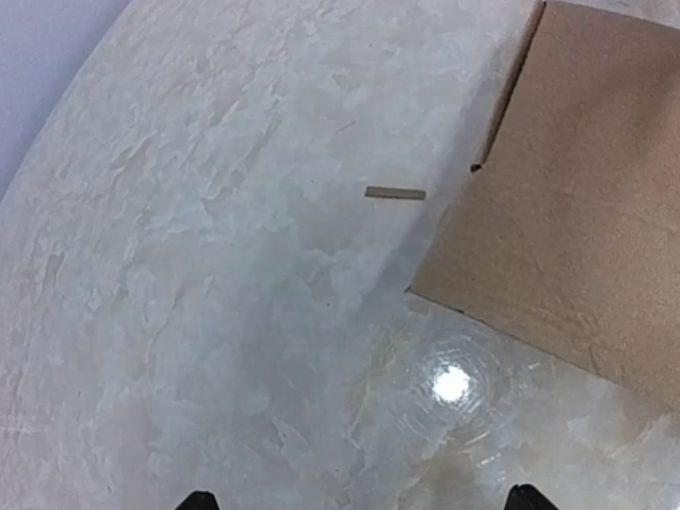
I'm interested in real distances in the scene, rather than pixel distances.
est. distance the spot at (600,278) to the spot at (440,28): 18.4 cm
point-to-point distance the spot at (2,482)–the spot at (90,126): 34.2 cm
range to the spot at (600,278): 12.9 cm
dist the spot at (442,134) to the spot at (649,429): 16.7 cm
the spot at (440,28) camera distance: 24.9 cm
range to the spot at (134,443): 25.8 cm
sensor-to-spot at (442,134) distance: 22.8 cm
